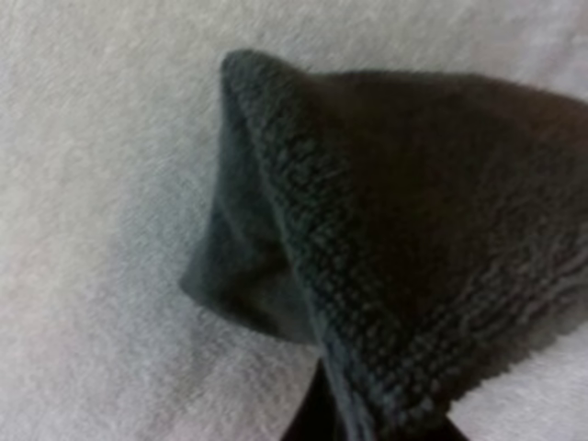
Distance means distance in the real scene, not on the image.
A straight line from the spot at column 96, row 397 to the spot at column 509, row 74 would be 277 mm long.
Along the camera's viewing axis, the spot at column 509, row 74 is 251 mm out.
A straight line from the spot at column 81, row 48 to the spot at column 128, row 425 would be 209 mm long.
